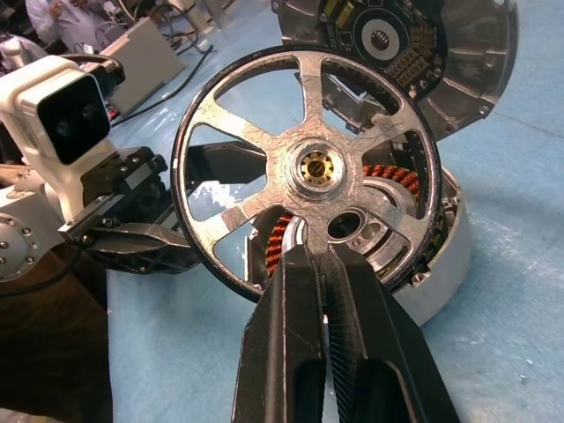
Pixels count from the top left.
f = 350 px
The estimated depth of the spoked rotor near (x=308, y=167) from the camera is 3.9 in.
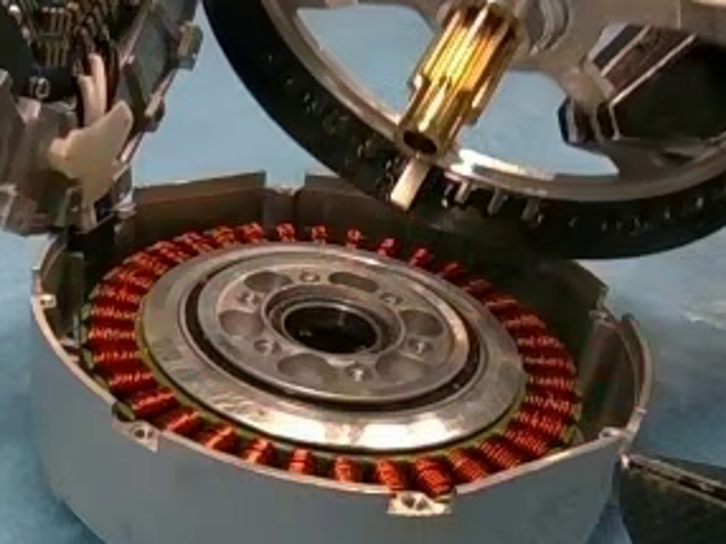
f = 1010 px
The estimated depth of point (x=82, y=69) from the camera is 6.3 in.
